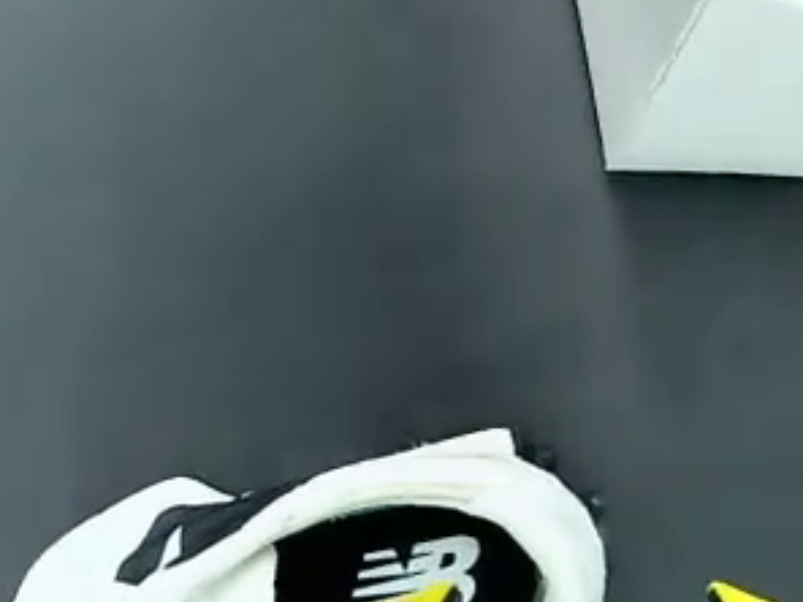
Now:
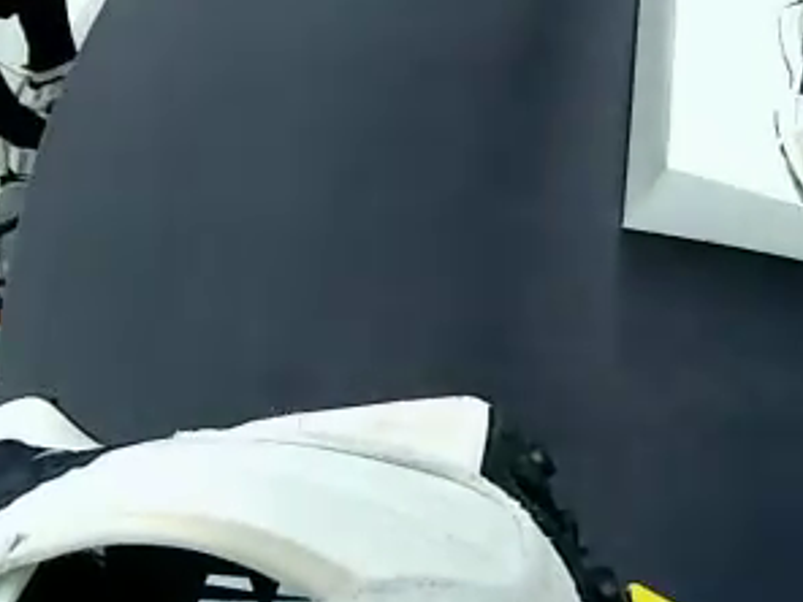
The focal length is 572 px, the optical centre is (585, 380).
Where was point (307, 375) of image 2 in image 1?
hidden
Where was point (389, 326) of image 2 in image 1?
[238, 426]
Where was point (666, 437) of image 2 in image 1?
[759, 507]
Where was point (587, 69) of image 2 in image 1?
out of view
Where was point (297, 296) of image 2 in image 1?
[95, 405]
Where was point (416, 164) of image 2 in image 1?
[245, 142]
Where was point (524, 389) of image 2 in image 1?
hidden
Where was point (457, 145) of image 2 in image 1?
[307, 98]
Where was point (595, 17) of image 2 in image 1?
out of view
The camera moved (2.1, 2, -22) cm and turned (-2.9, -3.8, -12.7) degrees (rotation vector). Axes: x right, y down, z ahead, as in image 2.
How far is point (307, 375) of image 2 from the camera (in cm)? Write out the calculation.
Same point in image 1: hidden, so can't triangulate
Depth ≈ 44.0 cm
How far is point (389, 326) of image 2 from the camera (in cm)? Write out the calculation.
Same point in image 1: (238, 426)
Lens distortion: too large to triangulate
Depth ≈ 45.4 cm
